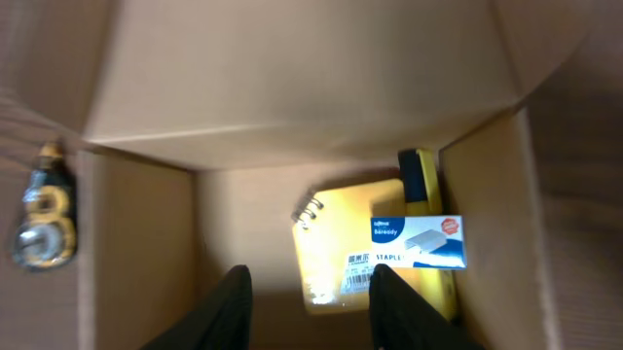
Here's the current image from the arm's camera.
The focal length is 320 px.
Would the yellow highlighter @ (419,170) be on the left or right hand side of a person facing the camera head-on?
left
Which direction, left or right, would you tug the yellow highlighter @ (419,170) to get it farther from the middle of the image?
right
